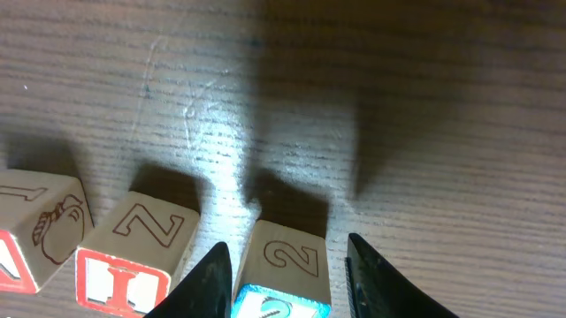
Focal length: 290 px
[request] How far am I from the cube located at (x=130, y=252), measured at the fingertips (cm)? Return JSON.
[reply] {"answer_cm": 4.7}
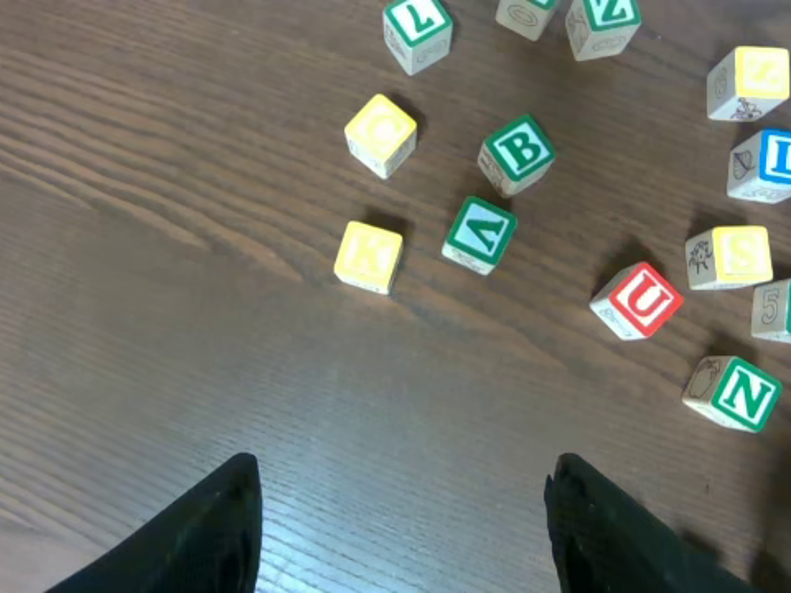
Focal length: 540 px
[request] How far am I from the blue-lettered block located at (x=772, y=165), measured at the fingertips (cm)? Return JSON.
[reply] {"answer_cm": 29.9}
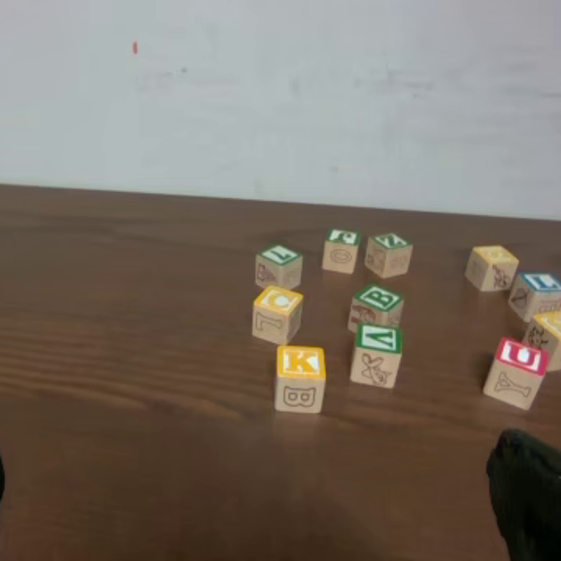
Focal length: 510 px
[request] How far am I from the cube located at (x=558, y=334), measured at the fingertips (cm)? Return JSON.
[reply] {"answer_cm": 34.2}
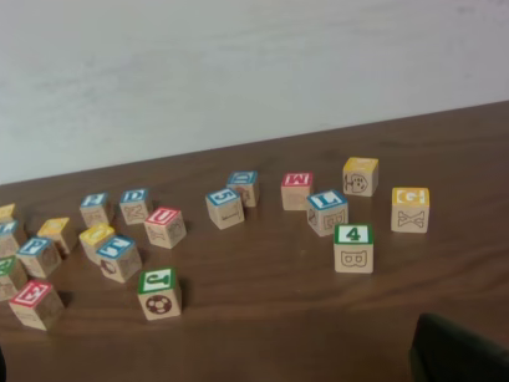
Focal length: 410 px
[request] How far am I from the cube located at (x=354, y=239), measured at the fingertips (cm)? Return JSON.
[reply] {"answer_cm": 26.7}
